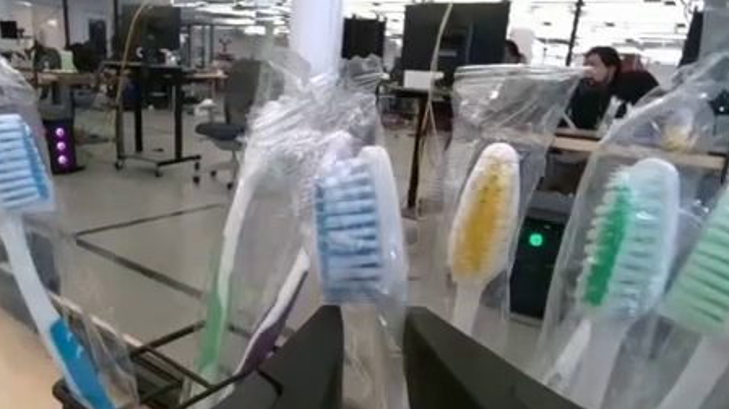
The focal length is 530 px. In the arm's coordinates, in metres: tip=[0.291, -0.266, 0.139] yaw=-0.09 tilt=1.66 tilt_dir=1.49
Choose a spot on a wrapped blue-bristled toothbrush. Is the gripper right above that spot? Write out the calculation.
Wrapped blue-bristled toothbrush: at (356, 228)
Going straight down, the gripper lands at: (374, 325)
Error right in the picture ≈ -0.004 m
Error up in the picture ≈ 0.004 m
Picture right, in the arm's axes = (cos(yaw), sin(yaw)) = (cos(-0.09), sin(-0.09)) = (0.996, -0.090)
Picture up, in the arm's axes = (-sin(yaw), cos(yaw)) = (0.090, 0.996)
Move = error right × picture right + error up × picture up = -0.004 × (0.996, -0.090) + 0.004 × (0.090, 0.996) = (-0.004, 0.004) m
Target = tip + move = (0.291, -0.266) + (-0.004, 0.004) = (0.287, -0.262) m
Distance to move = √((-0.004)² + 0.004²) = 0.006 m
Lined up (within 0.02 m)? 0.006 < 0.02, so yes
